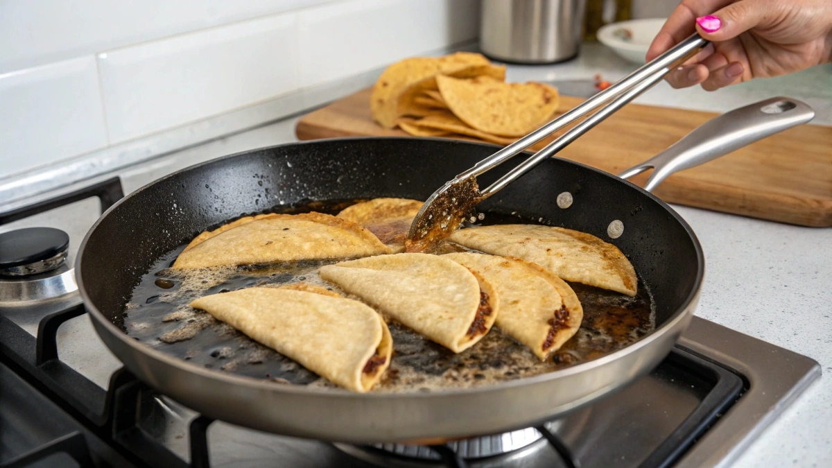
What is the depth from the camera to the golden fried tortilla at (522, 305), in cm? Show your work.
Edge pixels: (444, 254), (548, 357)
Actual span across the line of sight ≈ 8.4 cm
Span in pixels = sqrt((548 - 444)^2 + (357 - 254)^2) = 146 px
Focal length ≈ 1360 px
Distance = focal length * actual span / span in pixels = 1360 * 8.4 / 146 = 78.2 cm
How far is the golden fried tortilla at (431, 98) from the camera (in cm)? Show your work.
Edge pixels: (396, 106), (505, 77)
Actual span across the line of sight ≈ 9.0 cm
Span in pixels = sqrt((505 - 396)^2 + (106 - 77)^2) = 113 px
Distance = focal length * actual span / span in pixels = 1360 * 9.0 / 113 = 108.3 cm
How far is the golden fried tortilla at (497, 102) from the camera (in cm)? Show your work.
Edge pixels: (439, 91), (558, 104)
Actual span across the line of sight ≈ 9.4 cm
Span in pixels = sqrt((558 - 439)^2 + (104 - 91)^2) = 120 px
Distance = focal length * actual span / span in pixels = 1360 * 9.4 / 120 = 106.5 cm
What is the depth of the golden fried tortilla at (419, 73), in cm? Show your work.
Edge pixels: (376, 122), (503, 67)
Actual span across the line of sight ≈ 11.2 cm
Span in pixels = sqrt((503 - 376)^2 + (122 - 67)^2) = 138 px
Distance = focal length * actual span / span in pixels = 1360 * 11.2 / 138 = 110.4 cm
